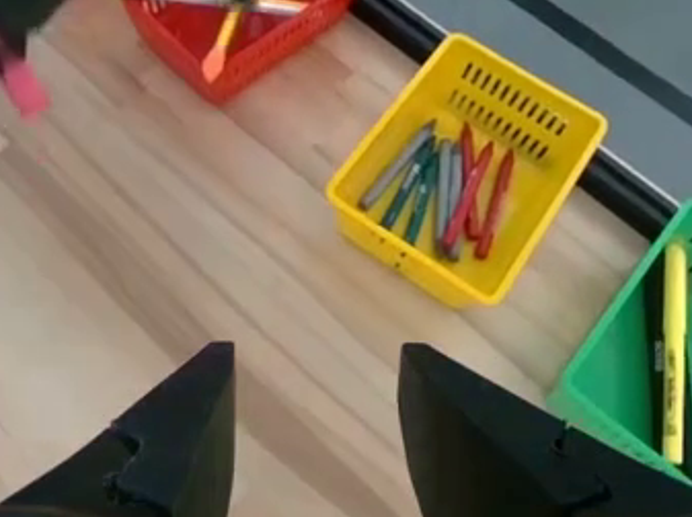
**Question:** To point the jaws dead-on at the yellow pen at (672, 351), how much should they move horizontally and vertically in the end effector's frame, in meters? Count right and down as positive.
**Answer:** +0.224, +0.130

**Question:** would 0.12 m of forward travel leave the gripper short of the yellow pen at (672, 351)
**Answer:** yes

